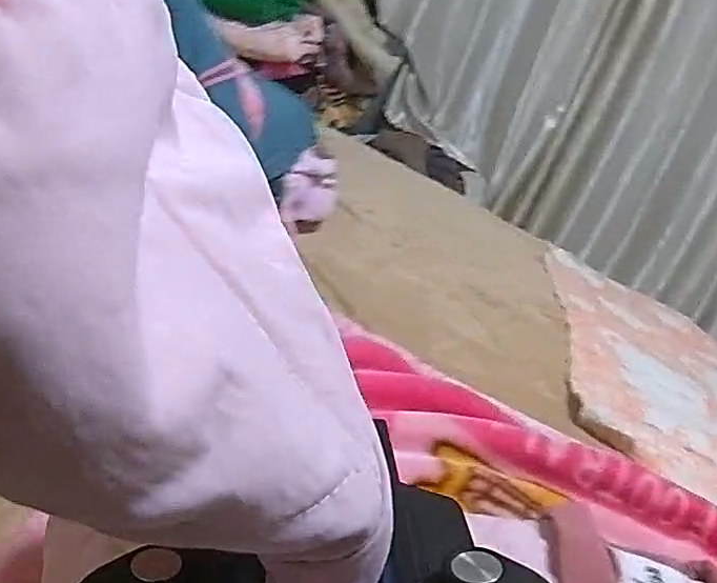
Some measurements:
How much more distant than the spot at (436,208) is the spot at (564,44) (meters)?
Roughly 0.95 metres

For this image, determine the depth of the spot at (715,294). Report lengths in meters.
Roughly 2.60 metres

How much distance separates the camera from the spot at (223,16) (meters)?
Roughly 1.80 metres

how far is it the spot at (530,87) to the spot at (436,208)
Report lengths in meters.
Roughly 1.33 metres

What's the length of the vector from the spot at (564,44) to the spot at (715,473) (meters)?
Roughly 2.02 metres

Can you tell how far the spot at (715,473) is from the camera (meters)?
Roughly 0.83 metres

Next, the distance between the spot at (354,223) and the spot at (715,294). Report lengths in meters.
Roughly 2.18 metres

